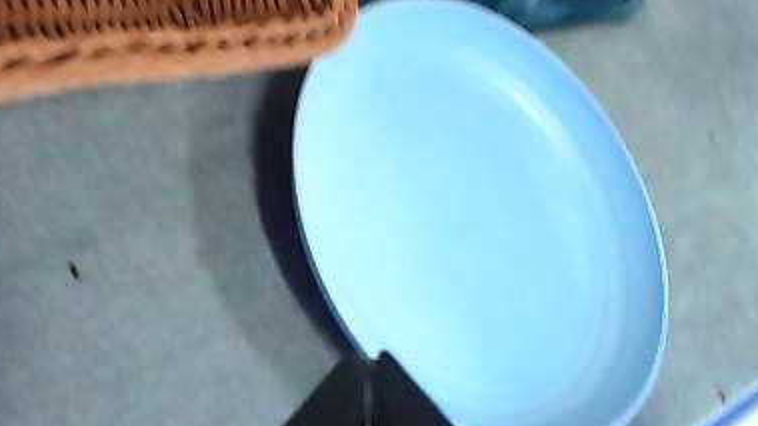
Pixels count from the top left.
fingertip distance (the plate near column 481, row 229):
11.2in
